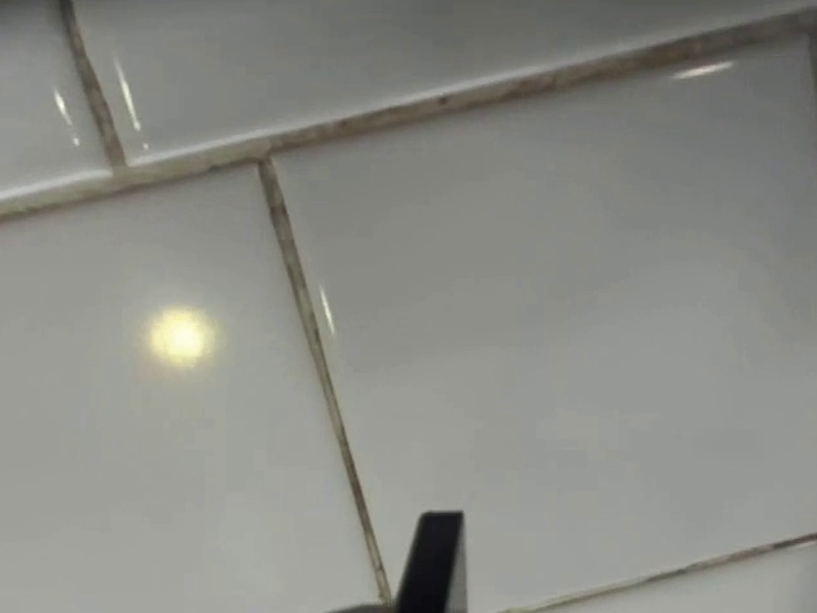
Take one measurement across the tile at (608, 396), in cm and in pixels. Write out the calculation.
True size ~ 10.3 cm
Edge pixels: (539, 98), (650, 574)
Size in pixels = sqrt((650 - 539)**2 + (574 - 98)**2) = 489 px
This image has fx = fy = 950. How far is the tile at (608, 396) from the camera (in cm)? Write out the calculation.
Depth = focal length * true size / size in pixels = 950 * 10.3 / 489 = 20.0 cm
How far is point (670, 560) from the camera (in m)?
0.21
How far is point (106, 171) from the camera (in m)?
0.18
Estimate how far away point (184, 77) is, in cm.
18.2
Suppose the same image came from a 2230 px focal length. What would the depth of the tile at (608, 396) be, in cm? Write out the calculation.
Depth = focal length * true size / size in pixels = 2230 * 10.3 / 489 = 47.0 cm
